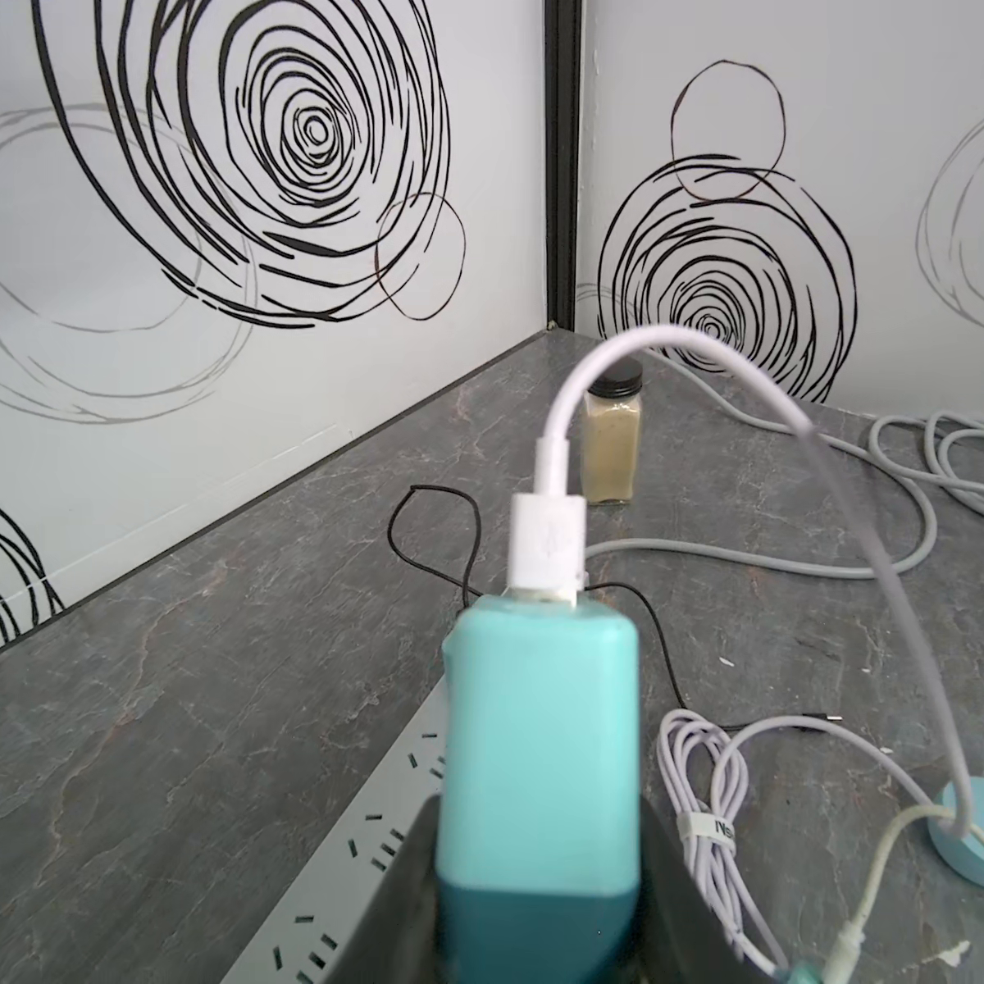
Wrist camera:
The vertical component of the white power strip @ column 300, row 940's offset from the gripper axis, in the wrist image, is 155 mm down.
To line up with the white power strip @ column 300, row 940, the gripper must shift left.
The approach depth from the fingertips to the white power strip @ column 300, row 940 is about 57 mm.
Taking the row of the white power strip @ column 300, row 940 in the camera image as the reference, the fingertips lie above it.
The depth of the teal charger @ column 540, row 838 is 69 mm.
